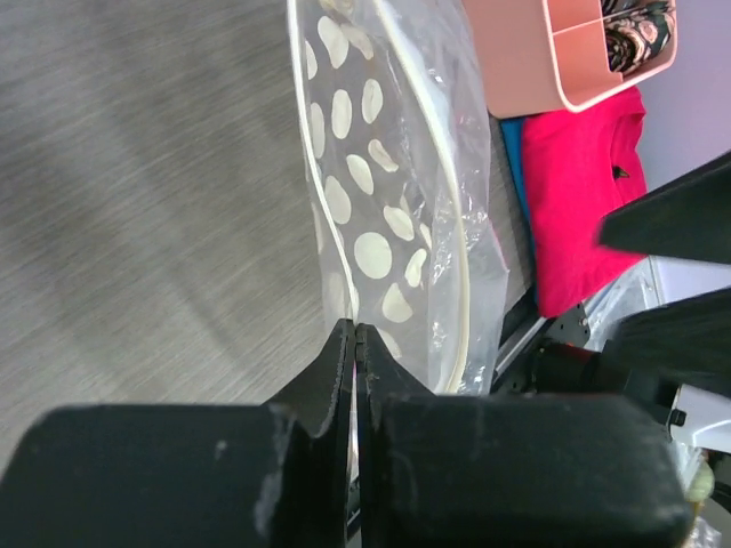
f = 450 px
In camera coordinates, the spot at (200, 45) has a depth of 0.27m.
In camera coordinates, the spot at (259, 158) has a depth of 0.30m.
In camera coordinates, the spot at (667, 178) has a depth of 0.58m.
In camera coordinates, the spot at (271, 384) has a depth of 0.32m.
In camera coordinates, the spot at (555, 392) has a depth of 0.46m.
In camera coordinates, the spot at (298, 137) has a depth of 0.31m.
